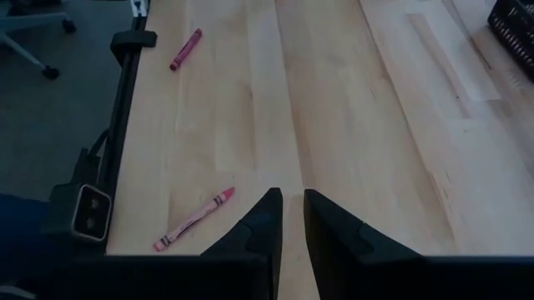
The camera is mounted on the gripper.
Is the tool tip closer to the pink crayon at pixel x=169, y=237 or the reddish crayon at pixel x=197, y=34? The pink crayon.
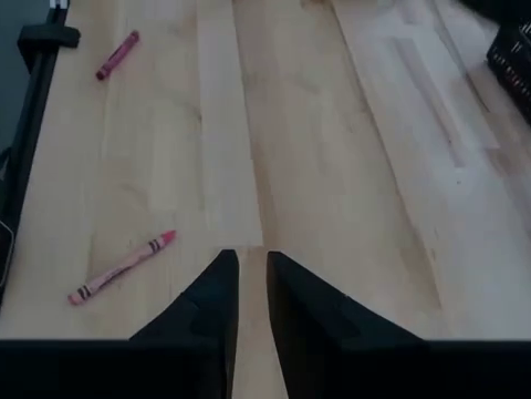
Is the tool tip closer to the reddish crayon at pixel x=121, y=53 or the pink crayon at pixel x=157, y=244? The pink crayon.
